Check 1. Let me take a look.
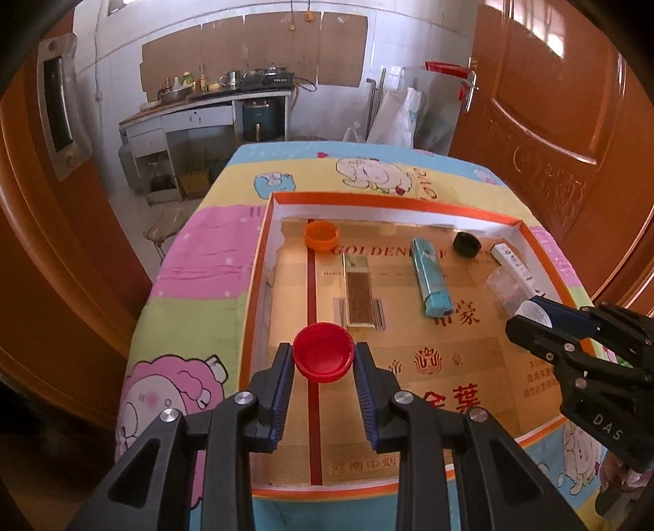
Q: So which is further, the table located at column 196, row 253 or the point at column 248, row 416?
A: The table located at column 196, row 253.
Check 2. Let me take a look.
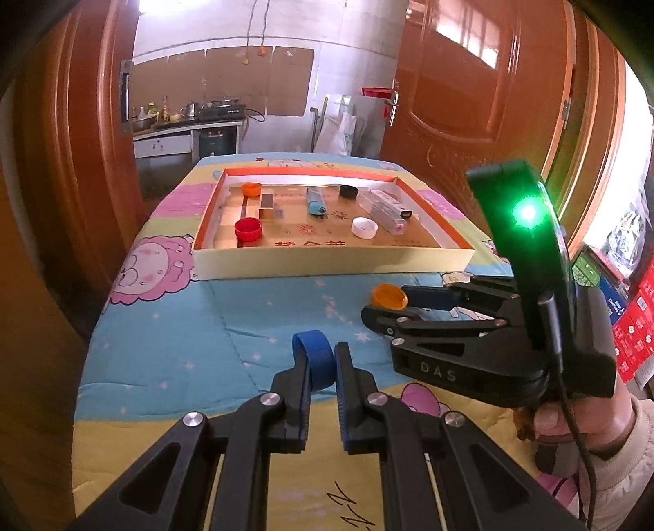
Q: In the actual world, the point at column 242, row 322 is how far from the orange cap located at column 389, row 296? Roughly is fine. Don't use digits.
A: Twelve centimetres.
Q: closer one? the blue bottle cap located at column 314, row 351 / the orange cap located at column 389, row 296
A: The blue bottle cap.
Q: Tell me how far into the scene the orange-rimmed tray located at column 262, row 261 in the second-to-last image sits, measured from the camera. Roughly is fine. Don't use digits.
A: Seventeen centimetres.
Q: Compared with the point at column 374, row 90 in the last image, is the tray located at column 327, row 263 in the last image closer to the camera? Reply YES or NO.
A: YES.
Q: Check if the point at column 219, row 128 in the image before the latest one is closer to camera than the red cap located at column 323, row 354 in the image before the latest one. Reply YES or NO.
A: NO.
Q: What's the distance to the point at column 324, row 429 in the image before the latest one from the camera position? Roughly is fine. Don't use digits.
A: Thirteen centimetres.
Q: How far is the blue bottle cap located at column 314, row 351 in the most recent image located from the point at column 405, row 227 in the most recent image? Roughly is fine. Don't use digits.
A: Twenty-seven centimetres.
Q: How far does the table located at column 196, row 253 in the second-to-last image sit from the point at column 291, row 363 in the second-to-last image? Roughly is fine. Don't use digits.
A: Fifteen centimetres.
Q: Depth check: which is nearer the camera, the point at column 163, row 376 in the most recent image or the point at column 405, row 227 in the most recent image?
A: The point at column 163, row 376 in the most recent image.
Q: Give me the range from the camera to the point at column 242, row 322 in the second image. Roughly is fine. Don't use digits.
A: Eighteen centimetres.
